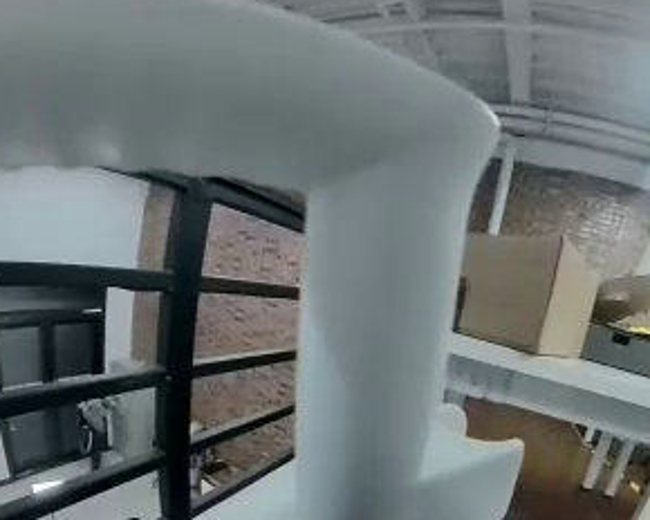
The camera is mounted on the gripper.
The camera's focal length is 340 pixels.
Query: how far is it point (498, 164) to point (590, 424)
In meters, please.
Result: The distance of point (498, 164) from point (590, 424) is about 3.41 meters.
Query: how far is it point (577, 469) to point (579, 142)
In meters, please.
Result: The distance of point (577, 469) from point (579, 142) is about 2.96 meters.
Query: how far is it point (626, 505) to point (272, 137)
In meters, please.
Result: The distance of point (626, 505) from point (272, 137) is about 2.25 meters.
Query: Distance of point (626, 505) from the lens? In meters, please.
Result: Point (626, 505) appears at a camera distance of 1.03 meters.
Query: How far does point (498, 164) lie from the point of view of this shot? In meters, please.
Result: From where the picture was taken, point (498, 164) is about 3.19 meters away.
